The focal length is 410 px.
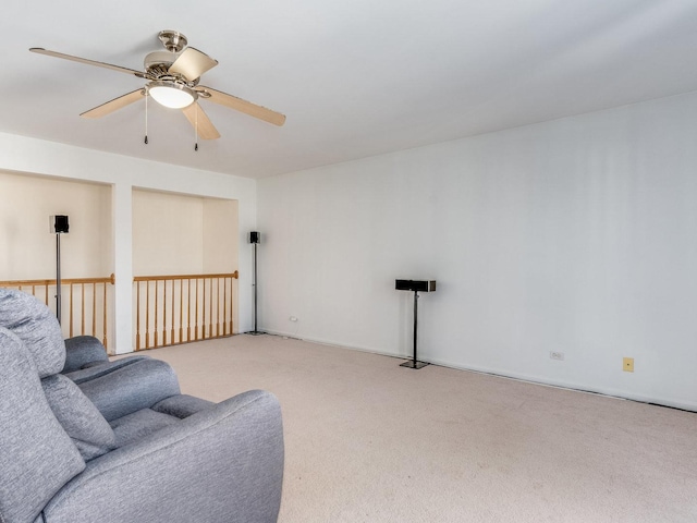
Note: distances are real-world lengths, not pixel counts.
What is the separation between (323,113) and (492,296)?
2383mm

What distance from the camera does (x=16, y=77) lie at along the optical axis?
2.87m

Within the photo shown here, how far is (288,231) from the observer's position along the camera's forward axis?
19.7ft

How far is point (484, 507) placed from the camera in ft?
6.19

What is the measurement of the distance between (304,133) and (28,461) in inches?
142

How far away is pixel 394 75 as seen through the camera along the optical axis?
2.83 m

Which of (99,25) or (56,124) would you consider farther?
(56,124)

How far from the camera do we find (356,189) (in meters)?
5.20

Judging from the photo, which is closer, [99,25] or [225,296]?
[99,25]

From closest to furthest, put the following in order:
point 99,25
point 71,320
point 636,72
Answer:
point 99,25 → point 636,72 → point 71,320

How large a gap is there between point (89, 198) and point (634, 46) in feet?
19.5

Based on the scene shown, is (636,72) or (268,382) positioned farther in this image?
(268,382)

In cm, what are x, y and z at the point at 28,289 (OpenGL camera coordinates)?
(-380, -33, -486)

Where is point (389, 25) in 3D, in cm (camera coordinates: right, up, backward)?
(22, 129, -223)

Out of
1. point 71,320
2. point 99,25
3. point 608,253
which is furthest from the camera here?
point 71,320

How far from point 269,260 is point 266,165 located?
1512 mm

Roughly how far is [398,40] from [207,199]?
4.94m

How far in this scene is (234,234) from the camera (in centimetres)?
625

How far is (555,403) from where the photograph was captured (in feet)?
10.7

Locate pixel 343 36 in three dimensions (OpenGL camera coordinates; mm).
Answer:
(-28, 1286, -2338)

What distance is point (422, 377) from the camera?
395 centimetres

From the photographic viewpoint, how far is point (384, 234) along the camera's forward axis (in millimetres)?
4934

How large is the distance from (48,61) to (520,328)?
426cm
